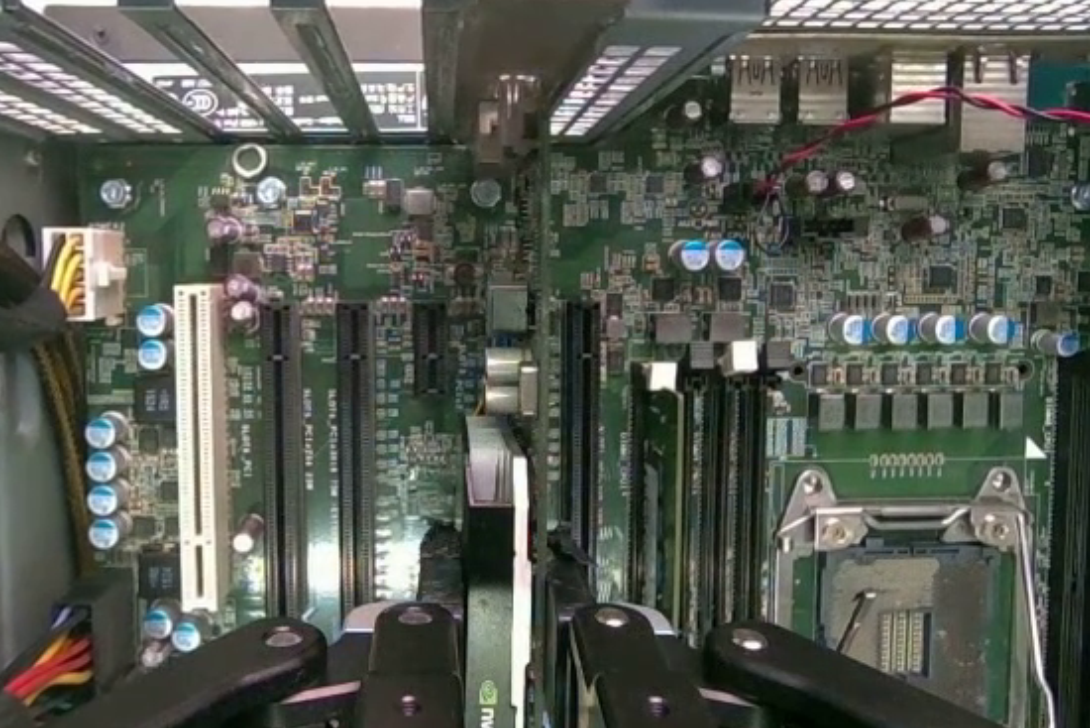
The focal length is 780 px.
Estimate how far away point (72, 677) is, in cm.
18.7
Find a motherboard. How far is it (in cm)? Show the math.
Location: (777, 395)
Opposite edges: (87, 344), (1057, 420)
Size in the image = √((1057 - 87)² + (420 - 344)²) = 973 px
True size ≈ 27.5 cm
Distance from the camera = focal length · true size / size in the image = 780 · 27.5 / 973 = 22.0 cm
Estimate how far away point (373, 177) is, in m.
0.213
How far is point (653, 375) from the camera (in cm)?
19.9
